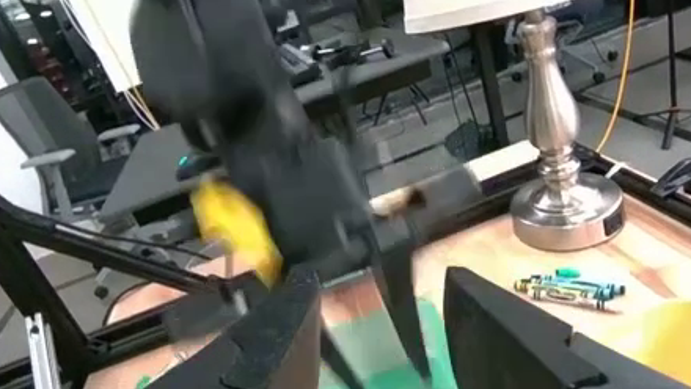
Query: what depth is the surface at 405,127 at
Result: The depth is 3484 mm.
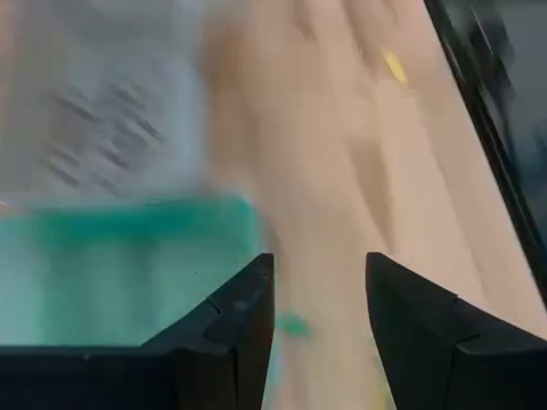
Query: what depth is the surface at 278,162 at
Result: The depth is 331 mm.
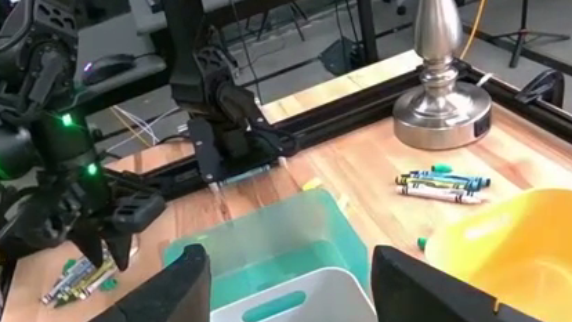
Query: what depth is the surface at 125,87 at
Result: The depth is 970 mm.
